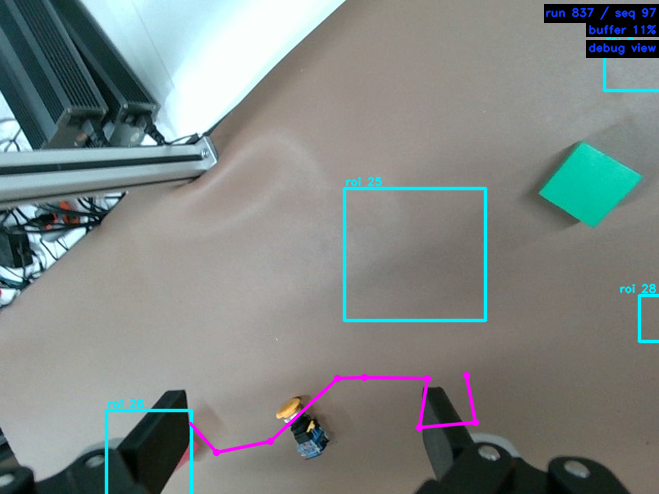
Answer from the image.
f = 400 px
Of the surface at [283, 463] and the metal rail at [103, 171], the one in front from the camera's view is the metal rail at [103, 171].
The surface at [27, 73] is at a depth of 48 centimetres.
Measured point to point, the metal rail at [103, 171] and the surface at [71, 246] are 45 centimetres apart.
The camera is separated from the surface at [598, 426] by 39 centimetres.
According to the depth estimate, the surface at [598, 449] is 40 centimetres from the camera.
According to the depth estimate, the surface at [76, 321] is 80 centimetres from the camera.
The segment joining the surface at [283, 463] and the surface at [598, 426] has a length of 44 centimetres.
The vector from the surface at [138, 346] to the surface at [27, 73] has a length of 46 centimetres.
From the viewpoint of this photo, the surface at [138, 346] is 72 centimetres away.
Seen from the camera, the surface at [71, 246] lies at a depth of 71 centimetres.
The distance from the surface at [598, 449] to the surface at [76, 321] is 88 centimetres.
